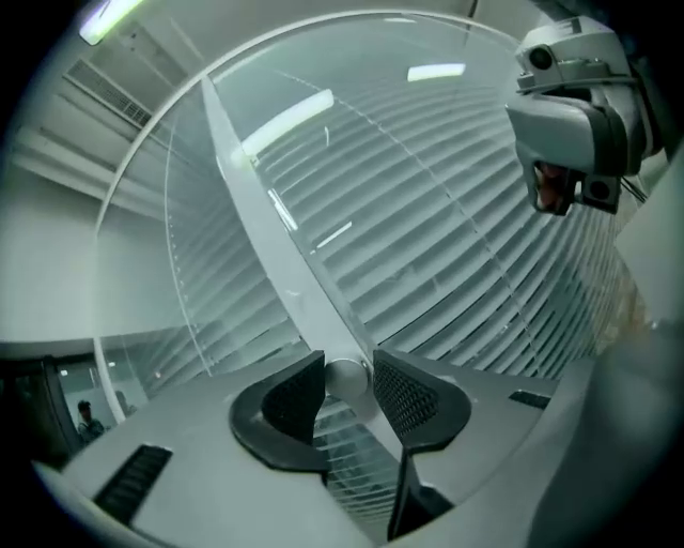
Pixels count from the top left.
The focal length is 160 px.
**Question:** Estimate depth: the spot at column 316, row 285.
a) 13.1 centimetres
b) 8.3 centimetres
**Answer:** a

**Question:** Report the depth value at the spot at column 267, row 230.
a) 13.6 centimetres
b) 27.1 centimetres
c) 9.6 centimetres
d) 19.2 centimetres
**Answer:** a

**Question:** Compute the depth of the frame bar at column 268, row 215 in camera coordinates.
a) 27.9 centimetres
b) 13.7 centimetres
c) 19.6 centimetres
**Answer:** b

